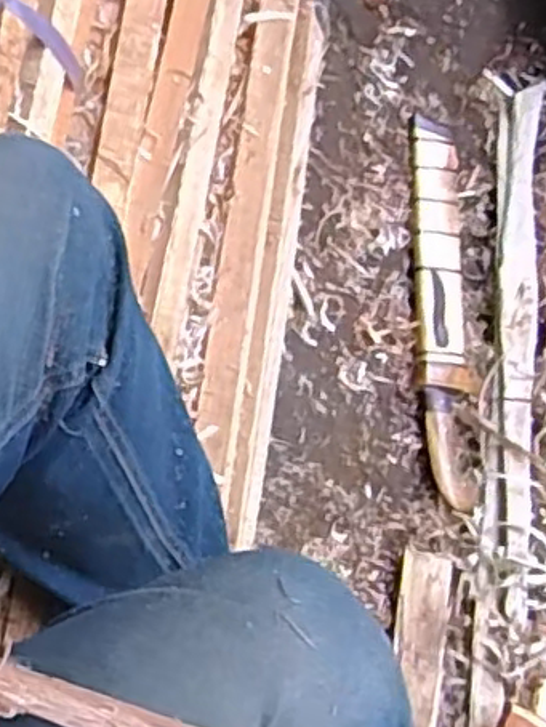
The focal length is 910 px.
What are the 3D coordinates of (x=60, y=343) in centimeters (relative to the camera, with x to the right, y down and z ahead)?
(-10.7, -1.0, 45.0)

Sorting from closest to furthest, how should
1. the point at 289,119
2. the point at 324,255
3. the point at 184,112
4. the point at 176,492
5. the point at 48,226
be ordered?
the point at 48,226 < the point at 176,492 < the point at 184,112 < the point at 289,119 < the point at 324,255

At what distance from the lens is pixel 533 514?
100.3cm

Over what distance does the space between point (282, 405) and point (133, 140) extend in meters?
0.35

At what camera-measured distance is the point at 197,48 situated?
78.0 cm

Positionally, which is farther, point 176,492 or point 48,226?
point 176,492

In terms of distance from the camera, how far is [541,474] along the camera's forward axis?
102.2cm

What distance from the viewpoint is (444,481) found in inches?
41.38

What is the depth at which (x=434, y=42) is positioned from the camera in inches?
46.95

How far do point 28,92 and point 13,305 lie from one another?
0.25 metres

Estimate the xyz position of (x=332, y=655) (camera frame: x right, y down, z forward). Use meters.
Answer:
(0.022, 0.108, 0.333)

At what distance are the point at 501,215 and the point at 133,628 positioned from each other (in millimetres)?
930

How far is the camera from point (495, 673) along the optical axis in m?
0.96

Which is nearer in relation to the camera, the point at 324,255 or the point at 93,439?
the point at 93,439

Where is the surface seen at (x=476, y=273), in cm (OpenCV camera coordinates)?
(24.9, -11.0, 115.7)

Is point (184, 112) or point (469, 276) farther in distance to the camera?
point (469, 276)

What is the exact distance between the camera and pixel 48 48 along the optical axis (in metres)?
0.63

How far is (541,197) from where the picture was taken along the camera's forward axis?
117.1cm

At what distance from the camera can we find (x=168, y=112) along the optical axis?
75.2 cm

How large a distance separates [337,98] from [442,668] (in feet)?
2.18

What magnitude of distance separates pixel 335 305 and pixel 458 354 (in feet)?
0.52

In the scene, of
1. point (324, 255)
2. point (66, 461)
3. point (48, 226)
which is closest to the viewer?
point (48, 226)

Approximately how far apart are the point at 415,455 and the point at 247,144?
1.384 ft
